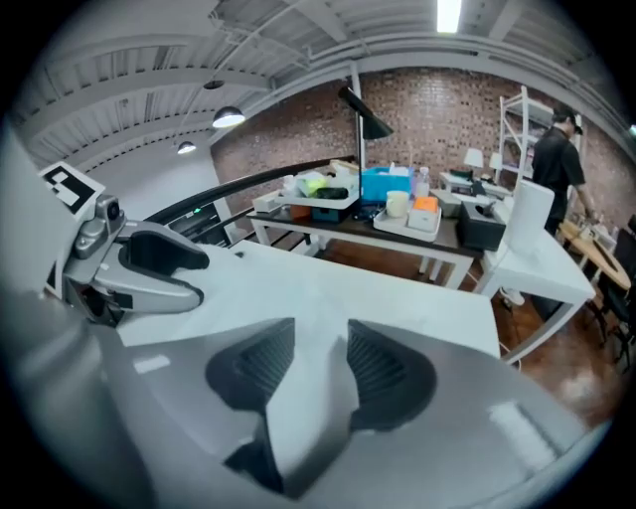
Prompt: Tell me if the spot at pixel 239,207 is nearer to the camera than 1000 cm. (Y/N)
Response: Y

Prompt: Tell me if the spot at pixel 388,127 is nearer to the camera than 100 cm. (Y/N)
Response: Y

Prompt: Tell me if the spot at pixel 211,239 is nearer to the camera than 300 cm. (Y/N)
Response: N

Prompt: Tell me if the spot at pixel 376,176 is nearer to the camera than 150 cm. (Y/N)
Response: Y

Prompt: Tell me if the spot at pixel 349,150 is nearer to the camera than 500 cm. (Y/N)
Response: Y

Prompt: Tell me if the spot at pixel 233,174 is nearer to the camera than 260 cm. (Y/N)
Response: N

